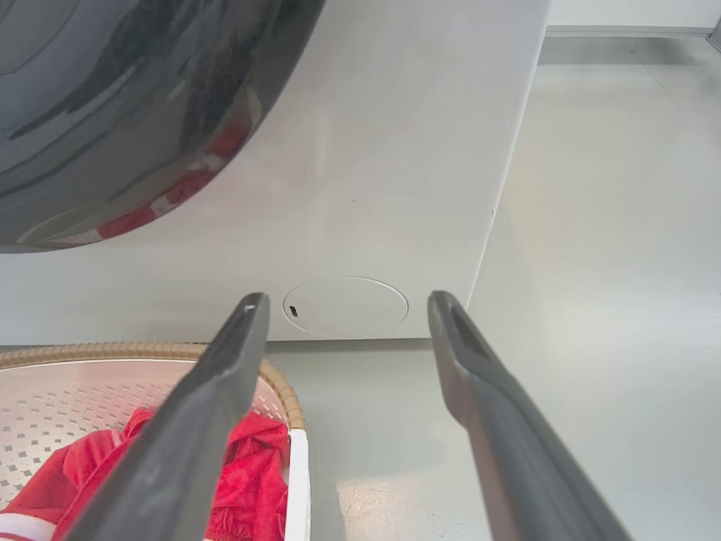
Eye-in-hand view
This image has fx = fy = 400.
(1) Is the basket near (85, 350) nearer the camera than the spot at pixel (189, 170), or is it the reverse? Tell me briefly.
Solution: The spot at pixel (189, 170), by the look of it.
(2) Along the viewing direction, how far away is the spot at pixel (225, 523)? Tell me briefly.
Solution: Estimated at 26.2 centimetres.
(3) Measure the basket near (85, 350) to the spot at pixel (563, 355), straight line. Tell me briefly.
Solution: Close to 43.0 centimetres.
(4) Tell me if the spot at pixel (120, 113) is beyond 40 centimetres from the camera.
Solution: Nope.
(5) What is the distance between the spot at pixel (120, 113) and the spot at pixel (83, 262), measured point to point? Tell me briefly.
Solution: About 14.7 centimetres.
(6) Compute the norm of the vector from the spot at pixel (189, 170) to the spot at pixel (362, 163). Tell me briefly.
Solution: Best guess: 8.8 centimetres.
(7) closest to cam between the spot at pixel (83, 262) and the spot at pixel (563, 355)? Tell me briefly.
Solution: the spot at pixel (83, 262)
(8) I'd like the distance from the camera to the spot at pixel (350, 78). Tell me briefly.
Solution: Looks like 18.8 centimetres.
